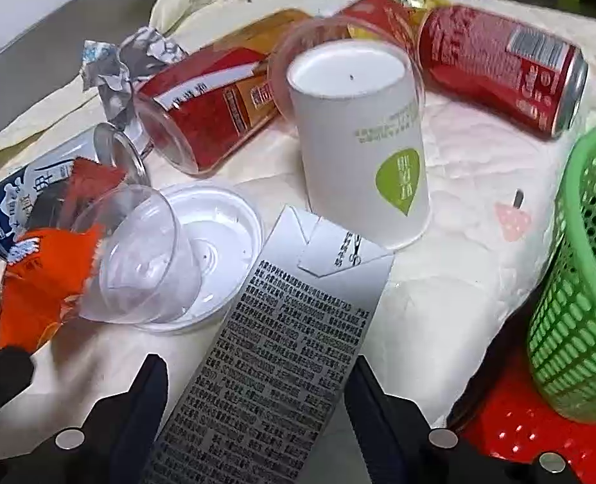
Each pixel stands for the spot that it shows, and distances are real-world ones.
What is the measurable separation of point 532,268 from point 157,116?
24.8 centimetres

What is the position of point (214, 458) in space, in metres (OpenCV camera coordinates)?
(-0.020, 0.055, 0.088)

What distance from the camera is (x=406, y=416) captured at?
0.279 ft

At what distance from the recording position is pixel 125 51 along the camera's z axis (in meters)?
0.23

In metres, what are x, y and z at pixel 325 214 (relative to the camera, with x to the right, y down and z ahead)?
(0.014, -0.014, 0.195)

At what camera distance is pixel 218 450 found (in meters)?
0.09

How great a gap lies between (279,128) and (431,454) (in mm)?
241

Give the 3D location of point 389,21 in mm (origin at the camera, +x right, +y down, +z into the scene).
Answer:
(58, -133, 208)

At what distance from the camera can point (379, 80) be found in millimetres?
145

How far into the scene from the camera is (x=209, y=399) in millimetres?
96

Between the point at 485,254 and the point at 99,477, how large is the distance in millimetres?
186

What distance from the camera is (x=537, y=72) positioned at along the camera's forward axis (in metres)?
0.18

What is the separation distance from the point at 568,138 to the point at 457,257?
15.6 centimetres

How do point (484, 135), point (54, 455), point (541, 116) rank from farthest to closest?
1. point (484, 135)
2. point (541, 116)
3. point (54, 455)

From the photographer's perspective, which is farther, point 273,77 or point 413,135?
point 273,77

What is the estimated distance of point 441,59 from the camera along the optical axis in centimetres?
22.9

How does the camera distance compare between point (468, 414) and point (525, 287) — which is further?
point (468, 414)

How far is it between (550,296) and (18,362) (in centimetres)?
39.7

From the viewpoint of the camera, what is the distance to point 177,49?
0.849 feet

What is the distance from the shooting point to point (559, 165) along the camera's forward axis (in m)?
0.22

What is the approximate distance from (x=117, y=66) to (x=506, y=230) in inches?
10.08

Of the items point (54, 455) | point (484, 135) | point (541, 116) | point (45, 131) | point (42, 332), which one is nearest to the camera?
point (54, 455)

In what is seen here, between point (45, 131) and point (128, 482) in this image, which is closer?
point (128, 482)
